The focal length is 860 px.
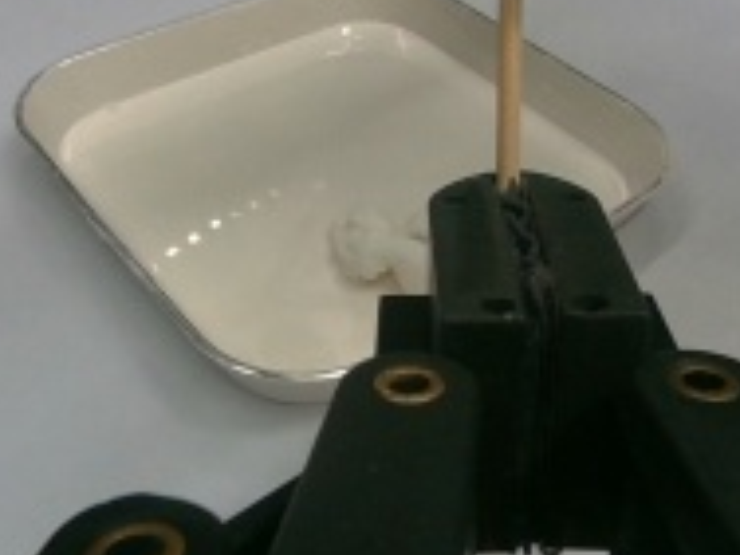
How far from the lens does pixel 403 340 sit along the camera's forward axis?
0.288 feet

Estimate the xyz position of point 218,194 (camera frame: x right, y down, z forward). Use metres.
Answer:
(-0.043, -0.024, 0.249)

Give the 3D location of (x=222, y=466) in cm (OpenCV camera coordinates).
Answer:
(-3.1, 4.0, 19.0)

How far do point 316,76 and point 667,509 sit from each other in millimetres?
245

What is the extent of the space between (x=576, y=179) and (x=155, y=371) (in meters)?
0.13

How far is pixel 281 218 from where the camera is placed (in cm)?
24.2

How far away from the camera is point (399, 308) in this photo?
0.302 feet

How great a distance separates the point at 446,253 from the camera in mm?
91

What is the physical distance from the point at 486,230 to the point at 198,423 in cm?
12.0

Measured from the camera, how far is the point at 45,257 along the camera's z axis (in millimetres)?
232

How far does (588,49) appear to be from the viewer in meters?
0.31

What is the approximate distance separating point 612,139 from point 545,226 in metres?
0.18

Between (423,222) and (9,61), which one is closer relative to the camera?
(423,222)

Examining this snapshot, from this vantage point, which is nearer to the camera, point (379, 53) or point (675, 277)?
point (675, 277)

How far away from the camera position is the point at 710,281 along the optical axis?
231mm

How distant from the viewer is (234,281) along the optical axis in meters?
0.23

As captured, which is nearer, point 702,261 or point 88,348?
point 88,348
